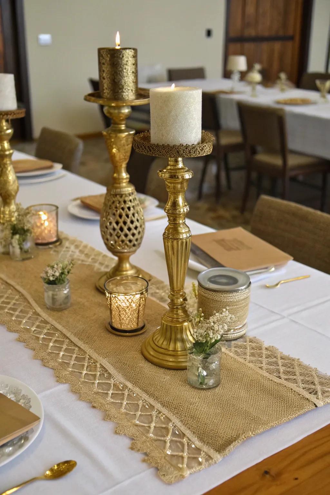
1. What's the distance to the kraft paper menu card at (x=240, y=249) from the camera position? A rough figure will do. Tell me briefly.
I'd estimate 1.7 m.
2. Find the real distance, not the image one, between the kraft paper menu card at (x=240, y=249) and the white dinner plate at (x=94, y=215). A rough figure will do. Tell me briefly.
Roughly 0.4 m.
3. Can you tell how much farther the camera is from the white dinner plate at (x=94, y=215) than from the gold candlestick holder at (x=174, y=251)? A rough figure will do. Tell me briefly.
The white dinner plate at (x=94, y=215) sits 0.7 m further back.
